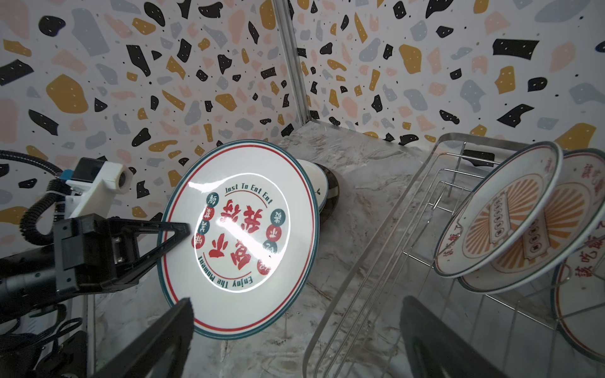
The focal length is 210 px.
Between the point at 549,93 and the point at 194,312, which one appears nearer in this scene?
the point at 194,312

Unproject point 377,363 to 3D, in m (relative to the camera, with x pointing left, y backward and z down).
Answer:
(-0.099, -0.262, 0.203)

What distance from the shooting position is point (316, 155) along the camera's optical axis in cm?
60.1

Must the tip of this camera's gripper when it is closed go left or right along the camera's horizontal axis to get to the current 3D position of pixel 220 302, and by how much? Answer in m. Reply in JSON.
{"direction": "left", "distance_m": 0.084}

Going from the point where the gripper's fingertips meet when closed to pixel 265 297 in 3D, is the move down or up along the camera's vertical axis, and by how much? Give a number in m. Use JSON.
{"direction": "down", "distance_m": 0.053}

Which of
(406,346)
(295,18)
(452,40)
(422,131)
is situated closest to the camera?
(406,346)

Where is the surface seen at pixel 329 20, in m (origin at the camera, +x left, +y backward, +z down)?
(-0.080, -0.532, -0.393)

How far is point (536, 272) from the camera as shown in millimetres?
177

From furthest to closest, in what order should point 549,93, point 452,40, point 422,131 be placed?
point 422,131 > point 452,40 > point 549,93

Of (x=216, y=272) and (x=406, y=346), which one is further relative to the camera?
(x=216, y=272)

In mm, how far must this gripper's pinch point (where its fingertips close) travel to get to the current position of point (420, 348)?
49

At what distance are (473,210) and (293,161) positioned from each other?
0.28 metres

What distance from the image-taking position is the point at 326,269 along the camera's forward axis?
36.1 centimetres

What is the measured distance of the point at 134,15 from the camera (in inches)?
17.33

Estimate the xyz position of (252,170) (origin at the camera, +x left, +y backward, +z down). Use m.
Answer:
(0.055, -0.257, -0.020)

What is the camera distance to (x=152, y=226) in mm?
244

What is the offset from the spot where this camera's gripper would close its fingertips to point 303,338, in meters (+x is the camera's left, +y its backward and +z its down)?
(-0.007, -0.203, 0.147)

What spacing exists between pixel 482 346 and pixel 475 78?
0.40 metres

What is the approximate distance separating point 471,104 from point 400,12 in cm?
21.9

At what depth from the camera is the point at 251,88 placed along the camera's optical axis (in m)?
0.65

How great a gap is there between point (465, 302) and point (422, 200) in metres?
0.17

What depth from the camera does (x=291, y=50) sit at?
659 mm

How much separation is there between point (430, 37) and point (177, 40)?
548mm

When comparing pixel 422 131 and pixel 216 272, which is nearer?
pixel 216 272

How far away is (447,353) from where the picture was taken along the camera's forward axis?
6.7 cm

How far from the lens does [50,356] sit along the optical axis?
0.34 m

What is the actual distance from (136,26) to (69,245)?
47.0 centimetres
